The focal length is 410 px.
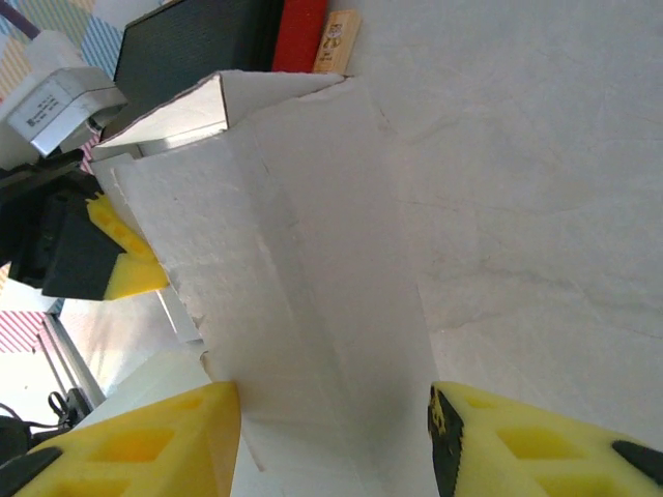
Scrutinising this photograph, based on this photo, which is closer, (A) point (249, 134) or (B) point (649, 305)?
(A) point (249, 134)

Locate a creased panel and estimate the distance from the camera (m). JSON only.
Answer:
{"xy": [299, 270], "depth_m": 0.075}

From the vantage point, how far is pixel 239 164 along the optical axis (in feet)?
0.220

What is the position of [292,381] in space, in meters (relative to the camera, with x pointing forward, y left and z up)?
(0.085, 0.007, -0.028)

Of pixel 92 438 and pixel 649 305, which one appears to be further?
pixel 649 305

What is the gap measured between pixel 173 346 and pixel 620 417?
1.390ft

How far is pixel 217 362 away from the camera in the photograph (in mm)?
93

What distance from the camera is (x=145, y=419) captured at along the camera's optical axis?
0.073 metres

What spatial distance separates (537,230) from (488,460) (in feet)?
0.723

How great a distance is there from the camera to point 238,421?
9.4cm

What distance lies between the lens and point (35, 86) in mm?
187

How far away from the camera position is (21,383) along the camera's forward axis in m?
0.782

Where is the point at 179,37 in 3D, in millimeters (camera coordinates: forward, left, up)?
(448, 163, 236)

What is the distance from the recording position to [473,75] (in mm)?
292

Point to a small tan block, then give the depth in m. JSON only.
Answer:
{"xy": [339, 28], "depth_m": 0.366}

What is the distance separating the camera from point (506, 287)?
0.255 meters

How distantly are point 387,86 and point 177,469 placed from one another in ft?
1.100

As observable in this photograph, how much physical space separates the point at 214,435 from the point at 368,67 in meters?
0.346

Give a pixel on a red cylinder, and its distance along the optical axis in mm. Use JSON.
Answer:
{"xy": [299, 21], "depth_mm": 372}
